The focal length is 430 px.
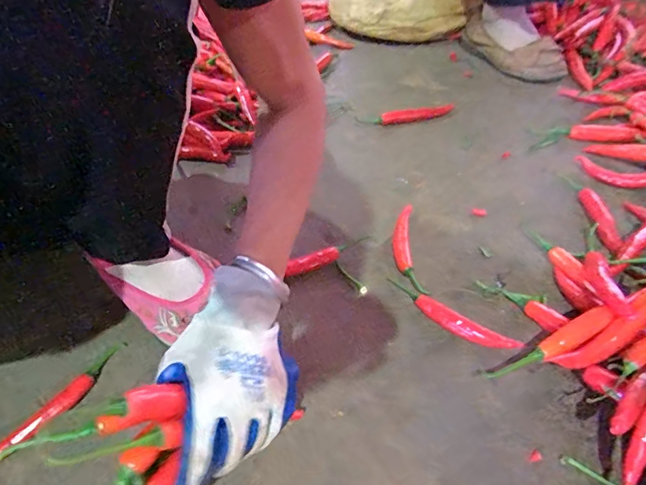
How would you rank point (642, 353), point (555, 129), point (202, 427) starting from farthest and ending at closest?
1. point (555, 129)
2. point (642, 353)
3. point (202, 427)

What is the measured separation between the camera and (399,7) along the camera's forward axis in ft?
2.859

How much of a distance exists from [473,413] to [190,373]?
0.786ft

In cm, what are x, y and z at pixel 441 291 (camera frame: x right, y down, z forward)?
(12.5, 5.2, 45.2)

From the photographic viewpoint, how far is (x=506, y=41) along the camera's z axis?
2.587 feet

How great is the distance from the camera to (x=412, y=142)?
2.204 feet

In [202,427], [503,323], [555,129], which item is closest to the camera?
[202,427]

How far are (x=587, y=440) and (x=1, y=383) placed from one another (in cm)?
51.9

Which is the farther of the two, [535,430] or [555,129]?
[555,129]

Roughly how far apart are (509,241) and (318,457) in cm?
32.3

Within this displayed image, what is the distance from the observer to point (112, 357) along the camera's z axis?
0.416 m

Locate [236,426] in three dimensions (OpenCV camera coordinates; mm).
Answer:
(-59, 125, 292)

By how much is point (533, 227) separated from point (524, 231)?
1.4 centimetres

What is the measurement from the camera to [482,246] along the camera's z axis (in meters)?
0.499

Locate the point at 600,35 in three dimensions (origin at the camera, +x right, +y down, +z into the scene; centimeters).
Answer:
(52.7, -39.2, 81.4)

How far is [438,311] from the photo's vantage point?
42.6 cm

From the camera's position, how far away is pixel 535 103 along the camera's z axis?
732 millimetres

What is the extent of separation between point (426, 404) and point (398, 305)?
0.349ft

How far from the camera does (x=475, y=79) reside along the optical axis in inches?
31.62

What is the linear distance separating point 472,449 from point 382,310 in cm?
15.2

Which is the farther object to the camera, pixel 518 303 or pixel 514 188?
pixel 514 188

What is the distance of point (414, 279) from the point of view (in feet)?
1.505

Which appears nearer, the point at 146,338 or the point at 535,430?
the point at 535,430
